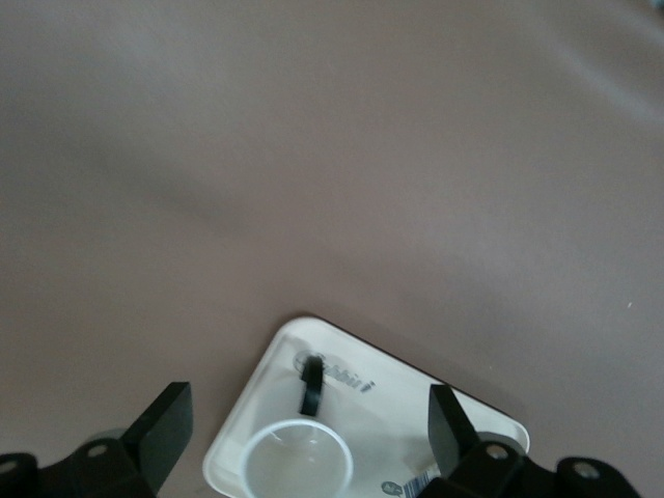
In this wrist-cam shot, is the tray at <415, 410> on the left or the right side of the fingers? Answer: Right
What distance is the tray at <415, 410> from the camera at? (in inches) Answer: 16.7 inches
